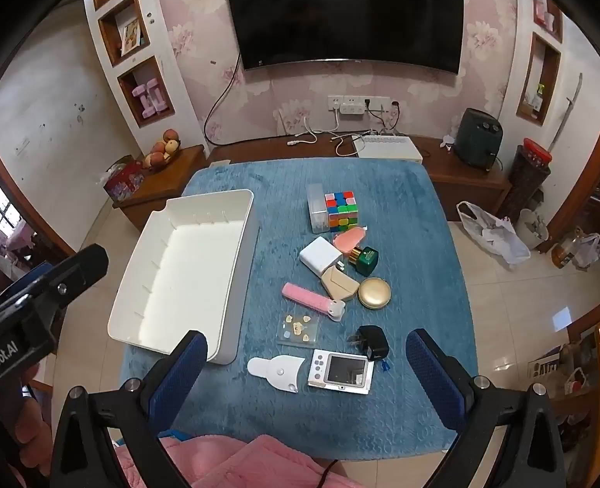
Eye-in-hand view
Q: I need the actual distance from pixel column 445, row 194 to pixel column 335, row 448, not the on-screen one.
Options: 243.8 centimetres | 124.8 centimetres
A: 124.8 centimetres
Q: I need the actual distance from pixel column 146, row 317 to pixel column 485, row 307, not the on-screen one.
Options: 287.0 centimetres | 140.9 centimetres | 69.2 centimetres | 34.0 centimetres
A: 140.9 centimetres
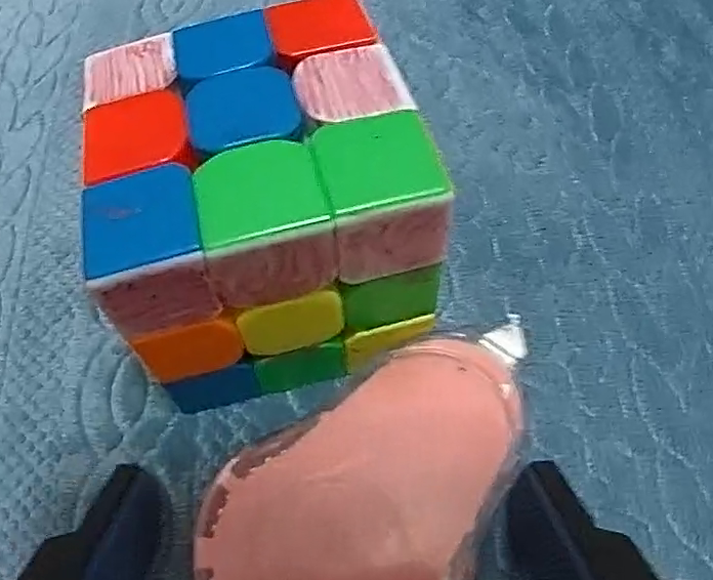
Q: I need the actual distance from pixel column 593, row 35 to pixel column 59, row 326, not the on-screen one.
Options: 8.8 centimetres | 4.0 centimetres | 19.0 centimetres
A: 19.0 centimetres
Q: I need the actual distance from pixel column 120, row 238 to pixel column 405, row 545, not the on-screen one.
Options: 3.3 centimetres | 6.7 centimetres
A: 6.7 centimetres
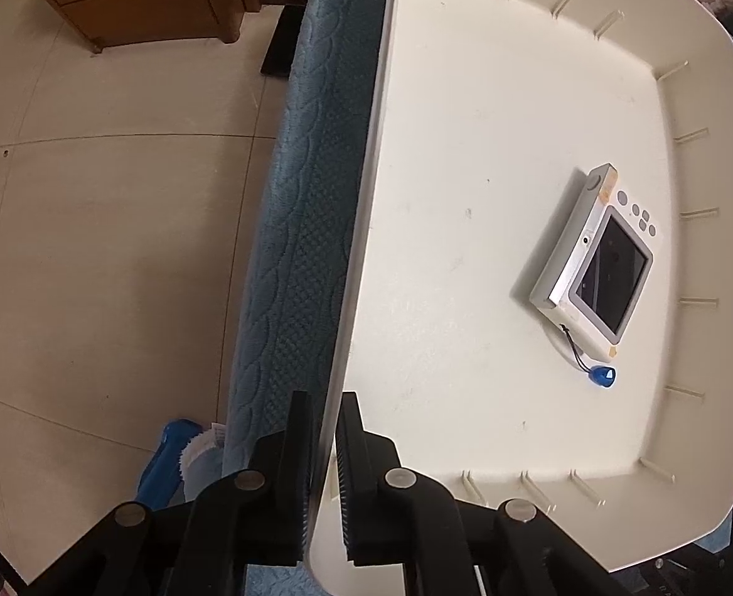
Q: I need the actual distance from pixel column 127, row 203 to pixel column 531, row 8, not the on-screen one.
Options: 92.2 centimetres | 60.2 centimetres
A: 92.2 centimetres
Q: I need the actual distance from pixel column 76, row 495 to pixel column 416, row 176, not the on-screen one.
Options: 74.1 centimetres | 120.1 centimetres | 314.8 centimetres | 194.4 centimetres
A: 120.1 centimetres
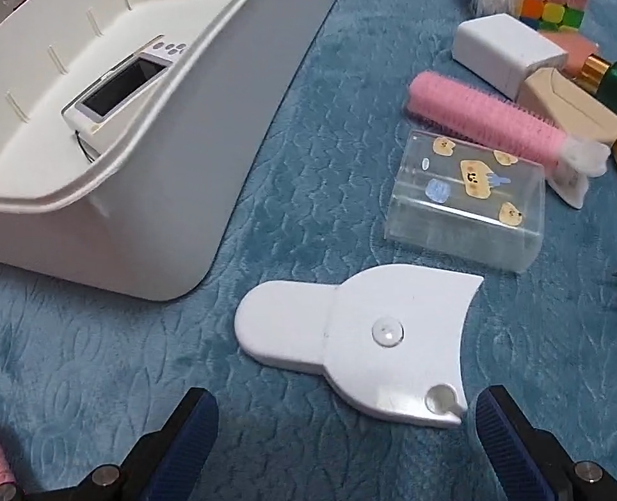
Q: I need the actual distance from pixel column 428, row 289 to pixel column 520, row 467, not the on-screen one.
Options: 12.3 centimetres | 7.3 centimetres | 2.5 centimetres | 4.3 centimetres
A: 7.3 centimetres
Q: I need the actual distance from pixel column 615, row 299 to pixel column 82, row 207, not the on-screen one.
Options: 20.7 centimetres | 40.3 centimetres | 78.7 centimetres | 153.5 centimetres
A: 20.7 centimetres
